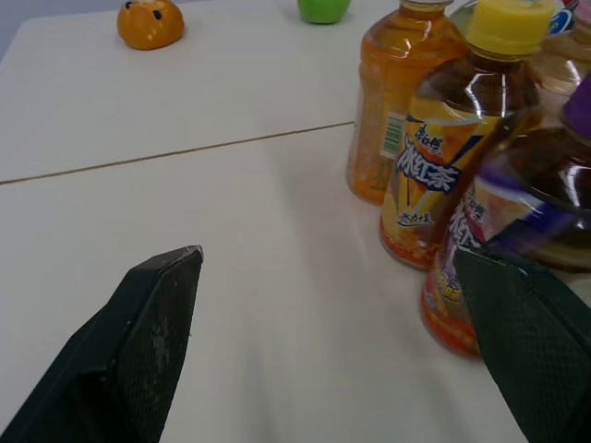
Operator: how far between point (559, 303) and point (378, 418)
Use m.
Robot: 0.136 m
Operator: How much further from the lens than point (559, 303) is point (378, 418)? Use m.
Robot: 0.109 m
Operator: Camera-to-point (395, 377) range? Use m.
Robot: 0.189 m
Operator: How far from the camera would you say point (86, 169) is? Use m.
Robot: 0.297 m
